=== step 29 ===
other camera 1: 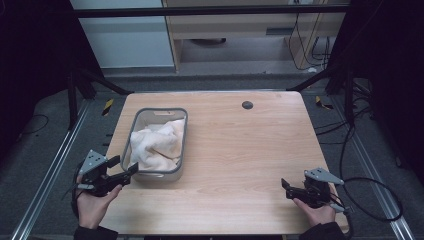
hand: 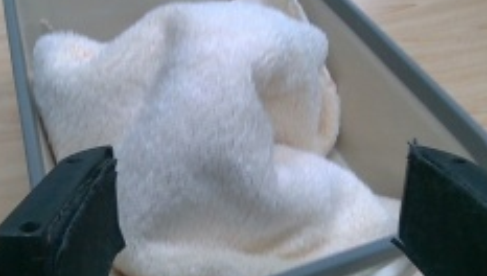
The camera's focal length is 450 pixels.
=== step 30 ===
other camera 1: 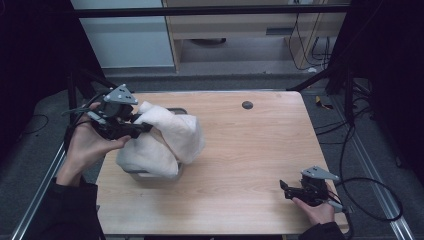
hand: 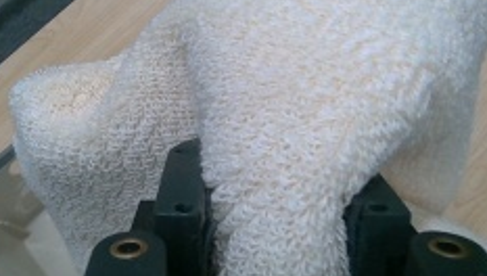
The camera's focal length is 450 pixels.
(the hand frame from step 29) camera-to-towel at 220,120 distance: 0.158 metres
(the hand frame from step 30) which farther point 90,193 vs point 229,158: Point 90,193
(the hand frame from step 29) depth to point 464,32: 0.445 metres
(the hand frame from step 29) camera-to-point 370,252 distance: 0.161 metres
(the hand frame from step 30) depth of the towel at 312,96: 0.083 metres
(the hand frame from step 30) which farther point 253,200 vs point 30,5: Point 30,5
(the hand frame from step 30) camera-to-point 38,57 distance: 0.503 metres
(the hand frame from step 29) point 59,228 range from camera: 0.069 metres
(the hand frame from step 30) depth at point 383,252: 0.078 metres
